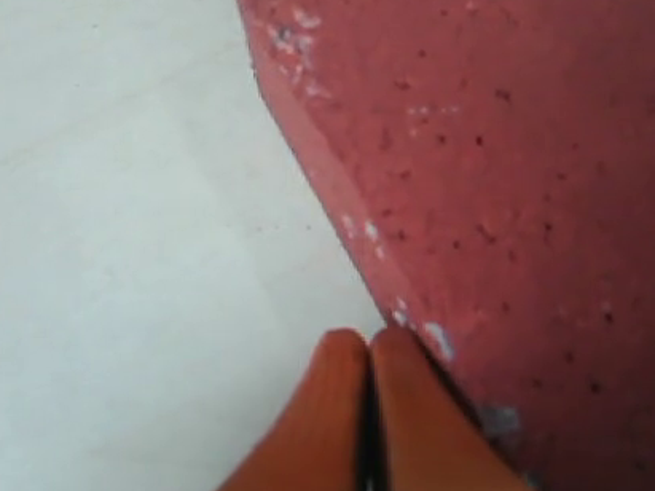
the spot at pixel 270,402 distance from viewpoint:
0.146 m.
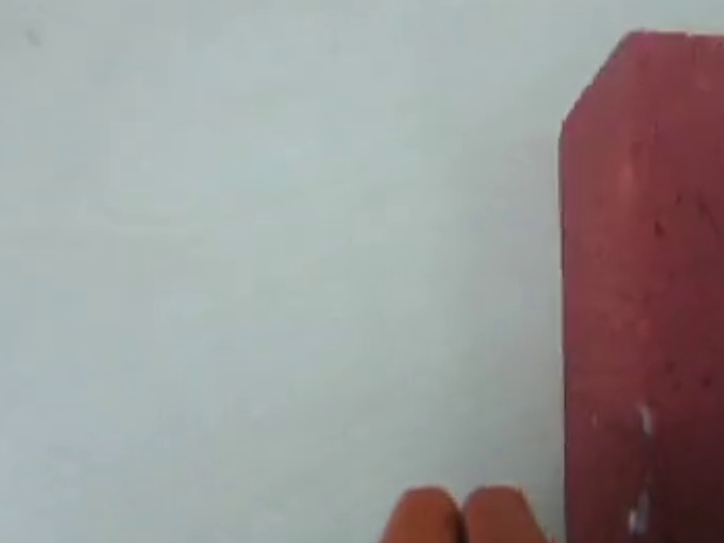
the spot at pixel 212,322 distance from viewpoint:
0.206 m.
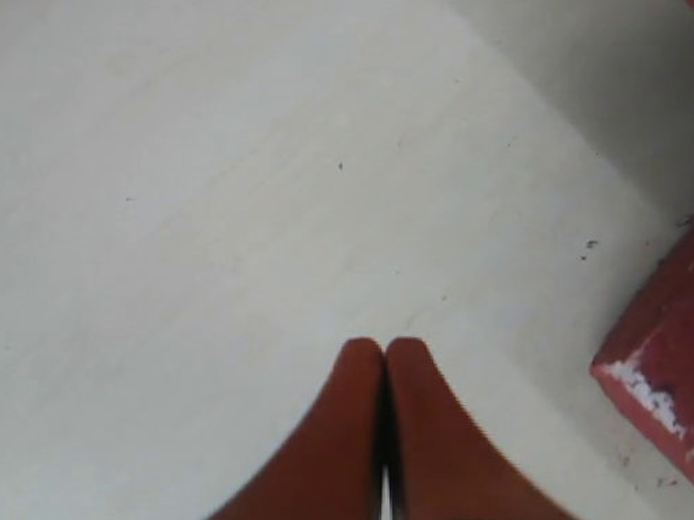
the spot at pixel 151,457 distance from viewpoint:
0.227 m.
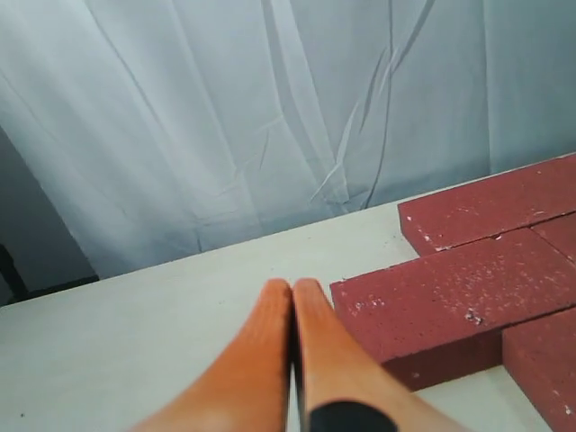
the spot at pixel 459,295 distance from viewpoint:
0.447 m.
